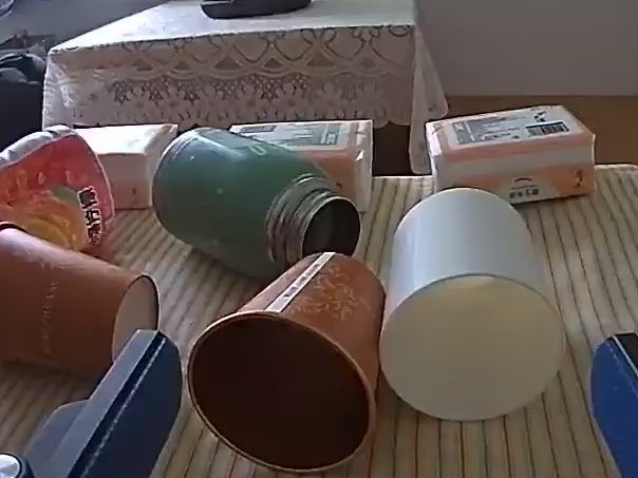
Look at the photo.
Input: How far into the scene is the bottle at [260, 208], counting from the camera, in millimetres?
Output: 342 mm or so.
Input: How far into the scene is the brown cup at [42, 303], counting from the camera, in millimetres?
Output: 264 mm or so.
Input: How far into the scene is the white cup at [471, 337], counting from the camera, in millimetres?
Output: 249 mm or so.
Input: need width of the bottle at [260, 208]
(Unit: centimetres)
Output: The bottle at [260, 208]: about 7.4 cm.
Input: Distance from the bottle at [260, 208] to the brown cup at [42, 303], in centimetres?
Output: About 12.6 cm.
